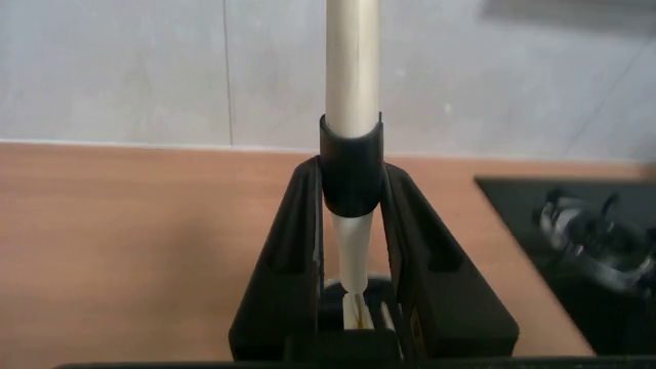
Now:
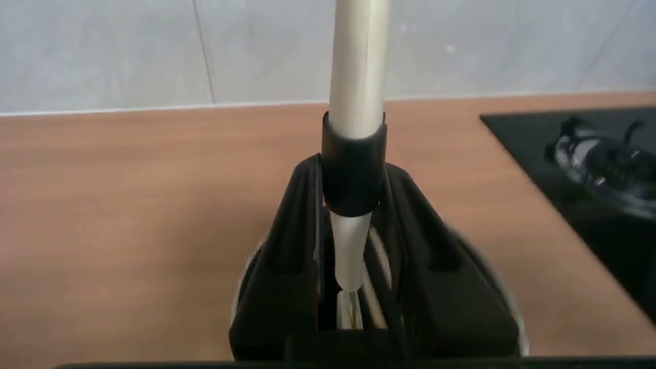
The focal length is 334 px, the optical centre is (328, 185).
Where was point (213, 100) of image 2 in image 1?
[231, 143]
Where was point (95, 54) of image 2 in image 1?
[132, 95]
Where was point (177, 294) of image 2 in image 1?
[192, 328]
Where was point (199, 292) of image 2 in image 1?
[211, 327]
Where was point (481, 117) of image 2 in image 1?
[475, 178]
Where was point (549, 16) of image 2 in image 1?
[540, 96]
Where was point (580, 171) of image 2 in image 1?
[562, 237]
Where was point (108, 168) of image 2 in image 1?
[133, 201]
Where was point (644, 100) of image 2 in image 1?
[622, 174]
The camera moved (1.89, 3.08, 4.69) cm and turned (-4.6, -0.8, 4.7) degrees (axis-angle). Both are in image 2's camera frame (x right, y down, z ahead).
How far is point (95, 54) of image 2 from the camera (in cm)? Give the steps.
Same point in image 1: (132, 95)
Lens distortion: small
Corrected for the turn = (132, 95) rotated by (4.6, 0.8, -4.7) degrees = (126, 83)
Disparity in x = 126 - 95 = 31 px
Pixels from centre = 126 - 328 = -202 px
Depth = (focal length × move right - pixels from centre × move ahead) / disparity = (334 × 1.89 - (-202) × 4.69) / 31 = (631.26 - (-947.38)) / 31 = 1578.64 / 31 = 50.9 cm
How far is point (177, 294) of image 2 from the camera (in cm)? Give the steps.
Same point in image 1: (192, 328)
Lens distortion: small
Corrected for the turn = (192, 328) rotated by (4.6, 0.8, -4.7) degrees = (212, 307)
Disparity in x = 212 - 177 = 35 px
Pixels from centre = 212 - 328 = -116 px
Depth = (focal length × move right - pixels from centre × move ahead) / disparity = (334 × 1.89 - (-116) × 4.69) / 35 = (631.26 - (-544.04)) / 35 = 1175.3 / 35 = 33.6 cm
